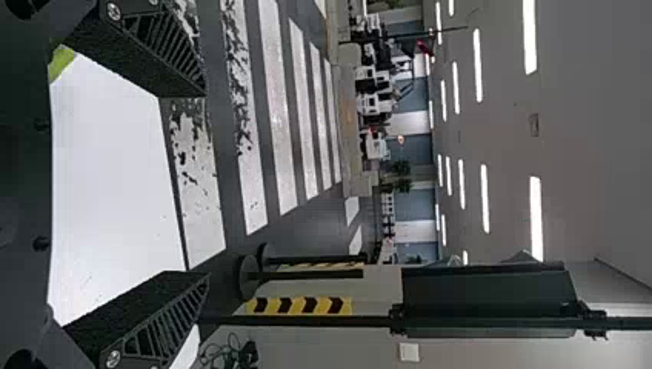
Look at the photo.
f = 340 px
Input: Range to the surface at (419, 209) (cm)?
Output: 1455.5cm
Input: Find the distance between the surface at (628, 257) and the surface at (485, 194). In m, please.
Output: 3.864m
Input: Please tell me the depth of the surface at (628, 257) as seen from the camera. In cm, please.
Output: 228.7cm
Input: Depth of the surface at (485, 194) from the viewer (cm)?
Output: 606.4cm
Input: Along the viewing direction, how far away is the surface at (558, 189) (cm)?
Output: 321.4cm
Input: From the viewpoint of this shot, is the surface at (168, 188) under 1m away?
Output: yes
